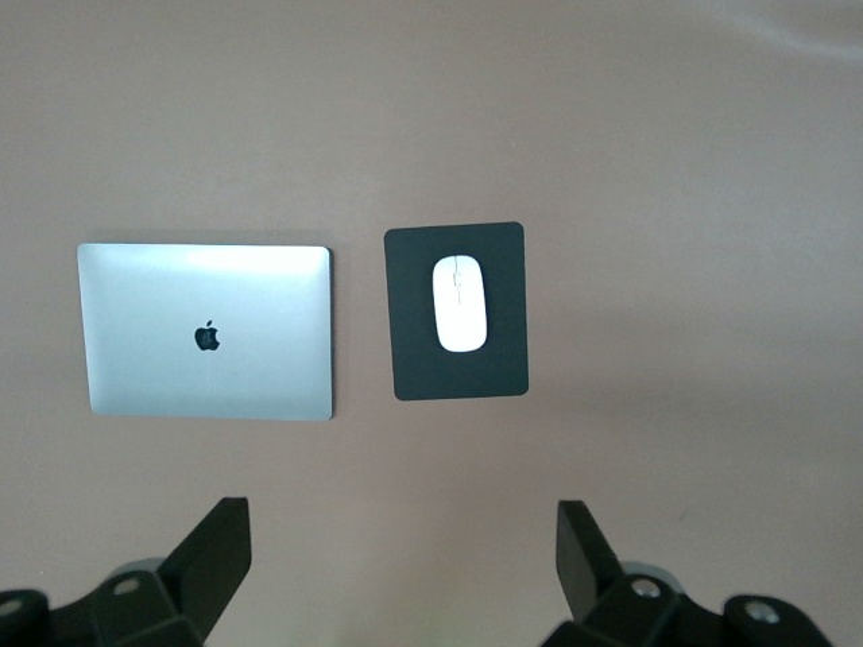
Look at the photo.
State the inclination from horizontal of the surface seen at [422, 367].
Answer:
approx. 0°
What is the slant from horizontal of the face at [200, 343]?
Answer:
approx. 1°
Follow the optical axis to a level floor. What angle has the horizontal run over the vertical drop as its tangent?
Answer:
approx. 8°
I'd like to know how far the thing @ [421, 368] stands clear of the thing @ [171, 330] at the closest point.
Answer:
approx. 65 millimeters
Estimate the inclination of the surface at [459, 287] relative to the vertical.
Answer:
approx. 76°
